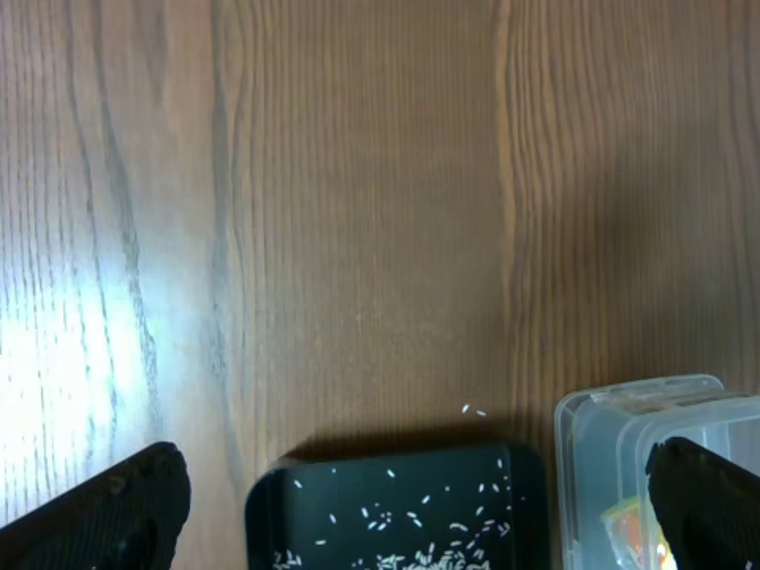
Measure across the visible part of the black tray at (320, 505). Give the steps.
Actual size: about 20.8 cm
Edge pixels: (247, 501), (547, 501)
Size in the image = 547 - 247 = 300 px
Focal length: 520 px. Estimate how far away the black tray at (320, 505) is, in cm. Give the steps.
Depth = focal length * actual size / size in the image = 520 * 20.8 / 300 = 36.1 cm
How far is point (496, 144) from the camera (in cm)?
37.0
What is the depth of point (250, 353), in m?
0.336
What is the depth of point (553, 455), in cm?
37.8
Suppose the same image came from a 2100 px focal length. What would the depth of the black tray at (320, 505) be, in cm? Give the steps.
Depth = focal length * actual size / size in the image = 2100 * 20.8 / 300 = 145.6 cm
